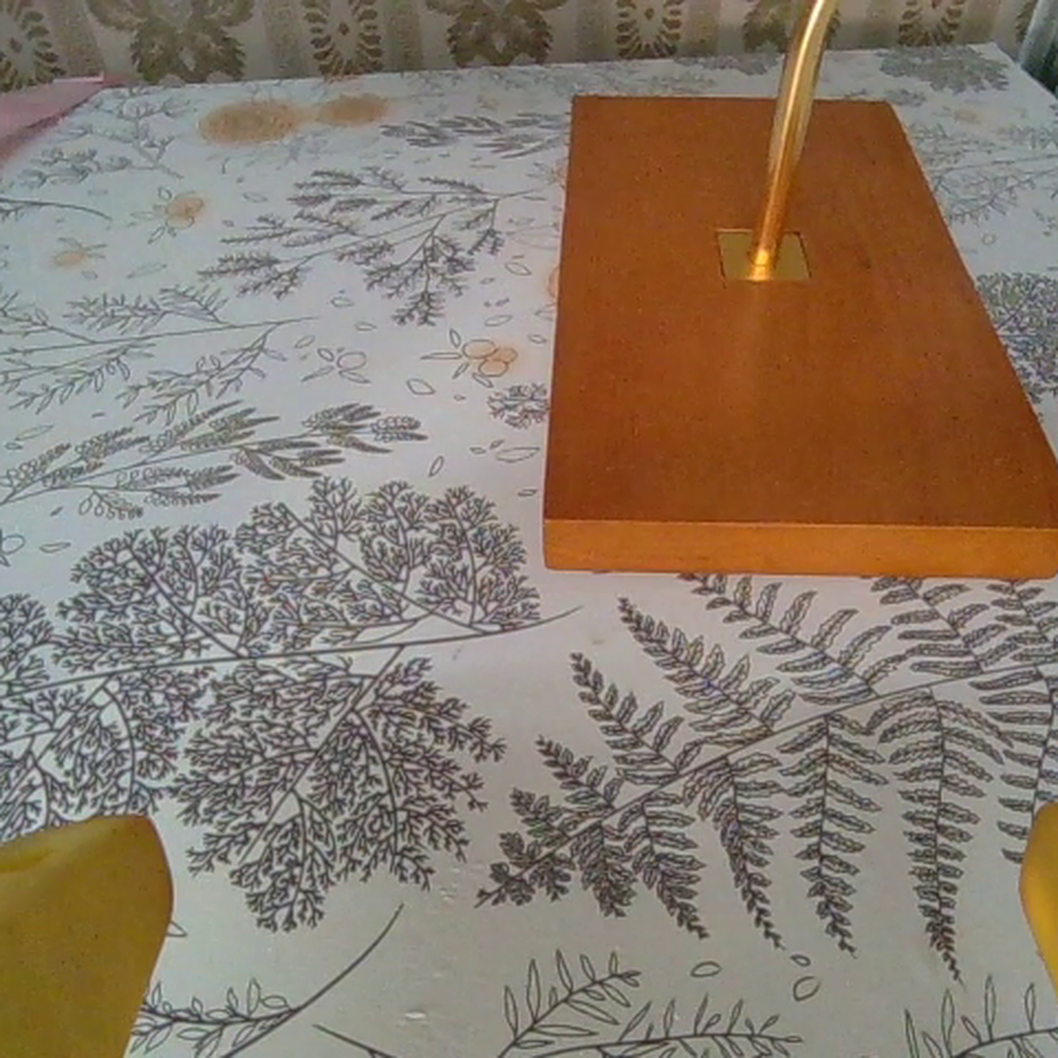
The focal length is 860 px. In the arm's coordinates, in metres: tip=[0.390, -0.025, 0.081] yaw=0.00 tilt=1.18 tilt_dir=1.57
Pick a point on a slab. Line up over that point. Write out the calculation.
Slab: pixel (801, 375)
Where the gripper would land: (594, 1010)
Gap right in the picture ≈ 0.055 m
Gap up in the picture ≈ 0.141 m
Picture right, in the arm's axes = (cos(yaw), sin(yaw)) = (cos(0.00), sin(0.00)) = (1.000, 0.000)
Picture up, in the arm's axes = (-sin(yaw), cos(yaw)) = (0.000, 1.000)
Move = gap right * picture right + gap up * picture up = 0.055 * (1.000, 0.000) + 0.141 * (0.000, 1.000) = (0.055, 0.141) m
New position = tip + move = (0.390, -0.025) + (0.055, 0.141) = (0.445, 0.116) m
Distance to move = sqrt(0.055^2 + 0.141^2) = 0.151 m
Lined up to begin with (within 0.02 m)? 0.151 >= 0.02, so no
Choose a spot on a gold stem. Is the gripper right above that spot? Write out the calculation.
Gold stem: pixel (790, 133)
Where the gripper would land: (594, 1010)
Gap right in the picture ≈ 0.054 m
Gap up in the picture ≈ 0.189 m
Picture right, in the arm's axes = (cos(yaw), sin(yaw)) = (cos(0.00), sin(0.00)) = (1.000, 0.000)
Picture up, in the arm's axes = (-sin(yaw), cos(yaw)) = (0.000, 1.000)
Move = gap right * picture right + gap up * picture up = 0.054 * (1.000, 0.000) + 0.189 * (0.000, 1.000) = (0.054, 0.189) m
New position = tip + move = (0.390, -0.025) + (0.054, 0.189) = (0.444, 0.164) m
Distance to move = sqrt(0.054^2 + 0.189^2) = 0.197 m
Lined up (within 0.02 m)? 0.197 >= 0.02, so no
